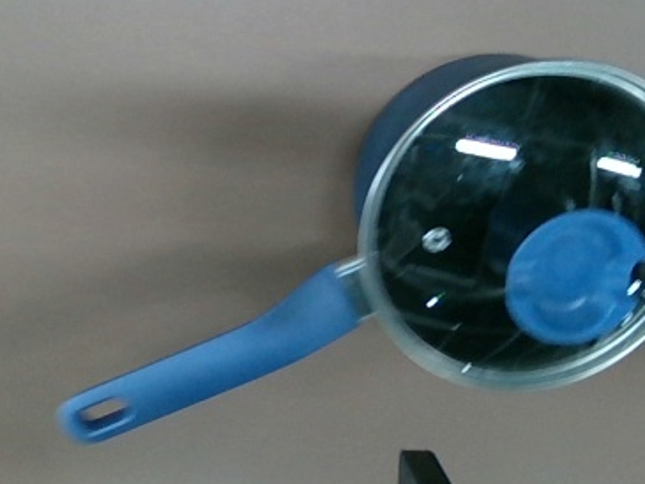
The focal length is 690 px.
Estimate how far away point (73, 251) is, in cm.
43.1
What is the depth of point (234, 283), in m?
0.438
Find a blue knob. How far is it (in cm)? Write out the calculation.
Pixel: (568, 279)
Endpoints: (558, 344), (589, 209)
Span in the image = √((589 − 558)² + (344 − 209)²) = 139 px
True span ≈ 6.0 cm
Depth = focal length × true span / span in the image = 690 × 6.0 / 139 = 29.8 cm
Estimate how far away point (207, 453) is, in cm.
47.8
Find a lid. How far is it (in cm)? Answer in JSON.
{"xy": [532, 232], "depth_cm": 32.3}
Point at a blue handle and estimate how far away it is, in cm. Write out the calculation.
Pixel: (317, 315)
Endpoints: (73, 435), (348, 295)
Span in the image = √((348 − 73)² + (435 − 295)²) = 309 px
True span ≈ 16.0 cm
Depth = focal length × true span / span in the image = 690 × 16.0 / 309 = 35.7 cm
